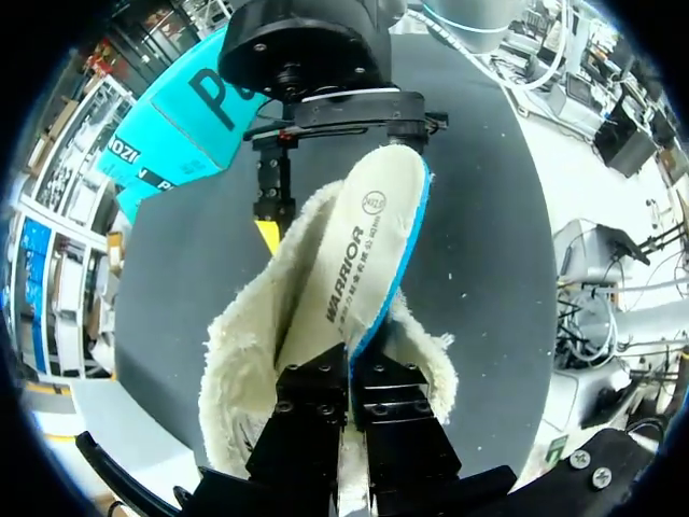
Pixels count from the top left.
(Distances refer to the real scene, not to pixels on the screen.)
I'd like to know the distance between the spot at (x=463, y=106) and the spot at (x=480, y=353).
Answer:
27.8 centimetres or so.
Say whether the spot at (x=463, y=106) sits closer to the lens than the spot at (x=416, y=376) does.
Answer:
No.
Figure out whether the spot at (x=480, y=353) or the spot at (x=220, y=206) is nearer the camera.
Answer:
Pretty sure it's the spot at (x=480, y=353).
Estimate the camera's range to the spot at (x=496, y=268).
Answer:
It's about 16.0 centimetres away.
